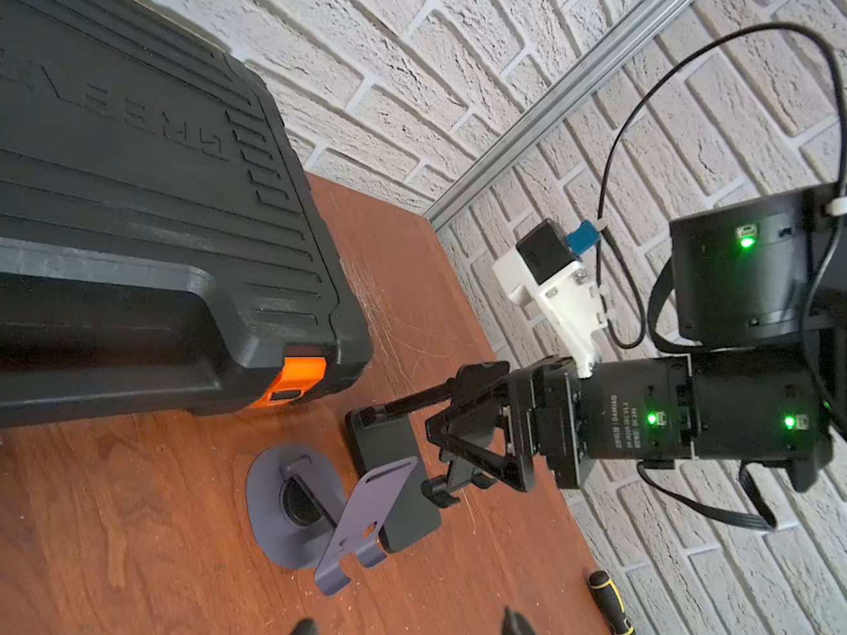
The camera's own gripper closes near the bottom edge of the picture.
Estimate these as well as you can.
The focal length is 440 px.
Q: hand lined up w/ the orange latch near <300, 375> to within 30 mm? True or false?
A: False
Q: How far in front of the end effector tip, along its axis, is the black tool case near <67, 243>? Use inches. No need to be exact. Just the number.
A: 5
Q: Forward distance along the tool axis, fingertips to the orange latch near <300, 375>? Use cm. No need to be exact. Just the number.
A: 19
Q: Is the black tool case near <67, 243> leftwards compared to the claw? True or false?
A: True
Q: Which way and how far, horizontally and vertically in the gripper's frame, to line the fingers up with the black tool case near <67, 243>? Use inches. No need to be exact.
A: left: 6, up: 2
